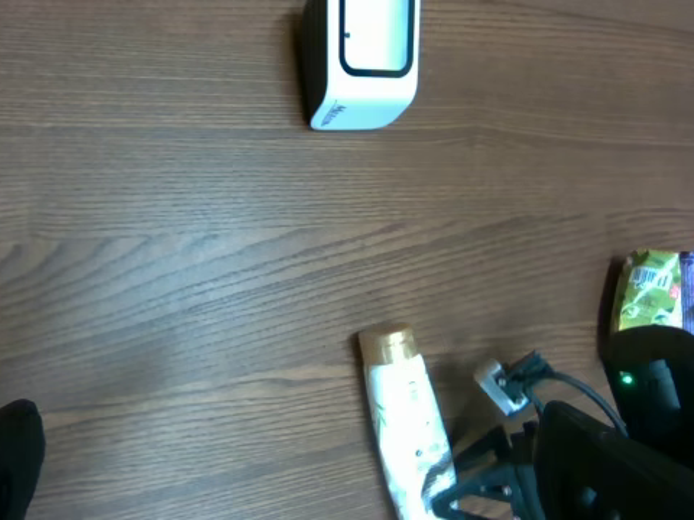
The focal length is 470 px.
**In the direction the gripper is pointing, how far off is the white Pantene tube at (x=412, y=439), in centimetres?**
About 20.9 centimetres along the axis.

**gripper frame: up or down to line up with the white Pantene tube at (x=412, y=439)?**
It's down.

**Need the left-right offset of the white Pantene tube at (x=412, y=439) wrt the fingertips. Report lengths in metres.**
0.107 metres right, approximately.

